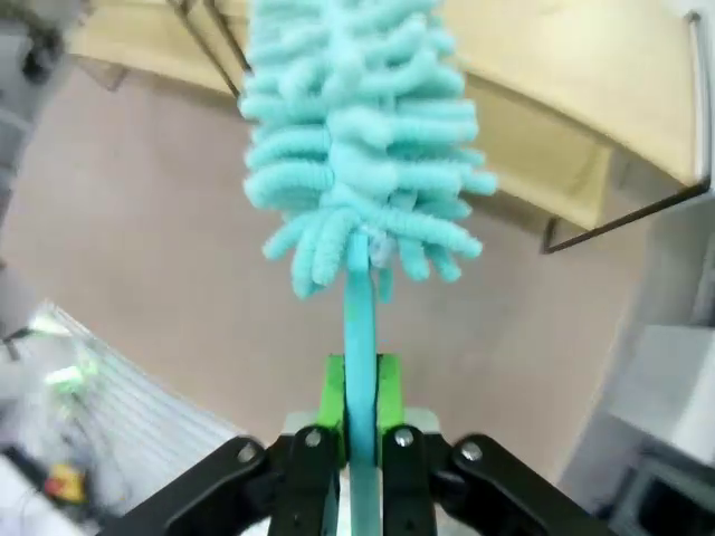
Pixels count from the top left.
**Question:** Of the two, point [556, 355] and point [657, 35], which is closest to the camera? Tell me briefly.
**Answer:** Point [657, 35] is the nearer one.

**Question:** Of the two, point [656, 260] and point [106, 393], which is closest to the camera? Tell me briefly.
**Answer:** Point [106, 393] is the nearer one.

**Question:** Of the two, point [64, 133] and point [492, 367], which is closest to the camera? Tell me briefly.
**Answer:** Point [492, 367] is the nearer one.

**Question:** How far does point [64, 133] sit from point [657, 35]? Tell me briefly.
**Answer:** That's roughly 97.3 centimetres.

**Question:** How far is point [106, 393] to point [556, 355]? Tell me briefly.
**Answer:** I'd say 89.2 centimetres.

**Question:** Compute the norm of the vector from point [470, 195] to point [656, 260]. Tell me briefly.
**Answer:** Looks like 135.5 centimetres.

